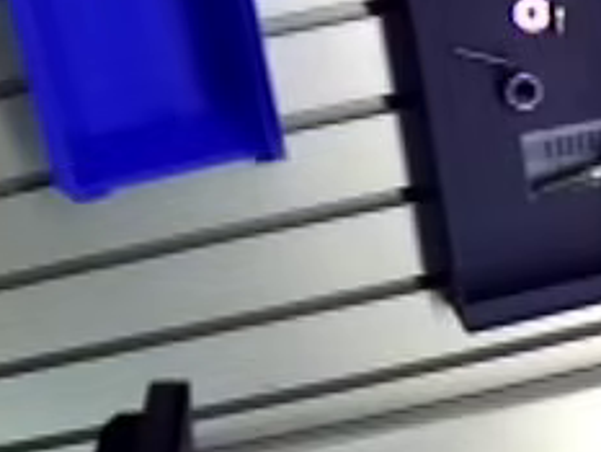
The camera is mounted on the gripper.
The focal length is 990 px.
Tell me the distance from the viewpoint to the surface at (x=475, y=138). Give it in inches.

19.8

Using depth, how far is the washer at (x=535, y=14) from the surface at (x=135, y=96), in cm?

20.4

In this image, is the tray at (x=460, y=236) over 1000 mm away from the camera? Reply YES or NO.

NO.

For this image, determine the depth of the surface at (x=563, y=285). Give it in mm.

513

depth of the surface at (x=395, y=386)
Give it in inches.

21.6

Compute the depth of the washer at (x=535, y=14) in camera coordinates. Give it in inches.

19.0

